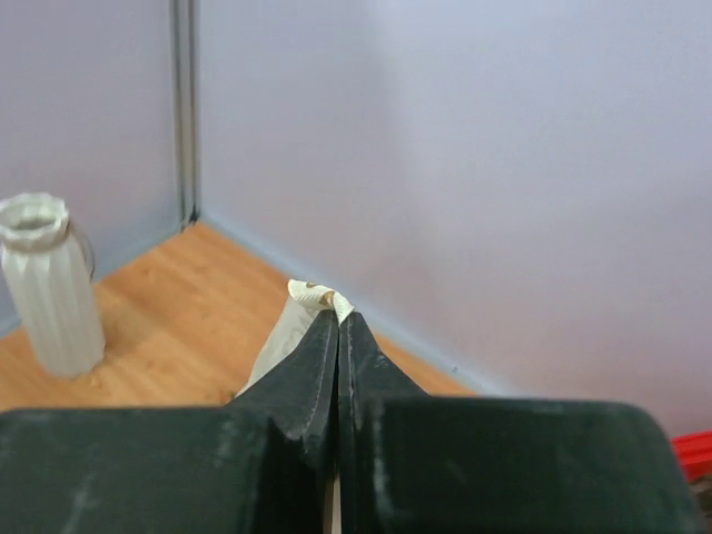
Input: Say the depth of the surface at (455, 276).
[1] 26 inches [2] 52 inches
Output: 1
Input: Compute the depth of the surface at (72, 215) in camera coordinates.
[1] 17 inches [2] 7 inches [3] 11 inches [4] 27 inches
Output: 4
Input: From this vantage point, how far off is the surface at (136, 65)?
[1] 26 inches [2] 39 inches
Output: 1
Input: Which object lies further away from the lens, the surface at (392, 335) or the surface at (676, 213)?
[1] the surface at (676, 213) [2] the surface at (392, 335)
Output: 2
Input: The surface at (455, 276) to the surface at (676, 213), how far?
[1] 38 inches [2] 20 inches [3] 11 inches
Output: 3
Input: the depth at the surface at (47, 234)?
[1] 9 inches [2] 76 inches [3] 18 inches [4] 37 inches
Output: 3
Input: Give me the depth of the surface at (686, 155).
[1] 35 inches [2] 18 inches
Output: 2
